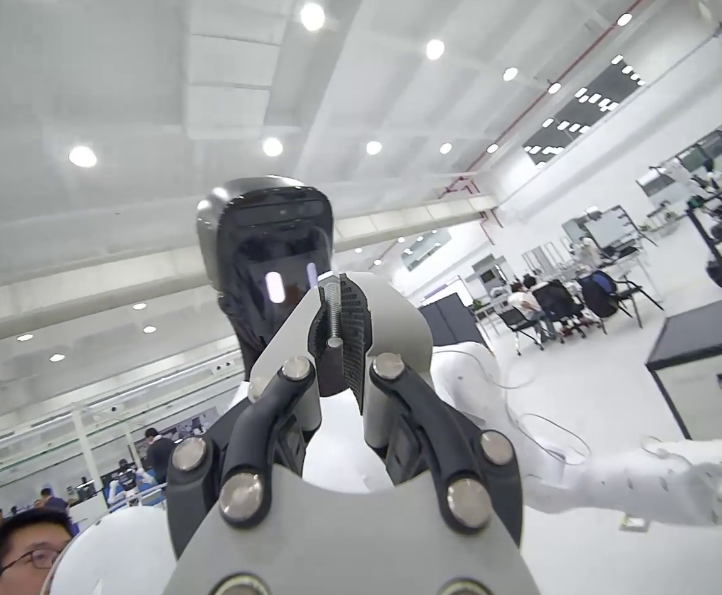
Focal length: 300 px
* **deeper object, point x=22, y=425 vs point x=611, y=389:** point x=22, y=425
* **measured depth of point x=508, y=10 (cm):** 335
* **nearer of point x=55, y=102 and point x=161, y=387:** point x=55, y=102
* **closer to viewer point x=40, y=208 vs point x=182, y=210:** point x=40, y=208
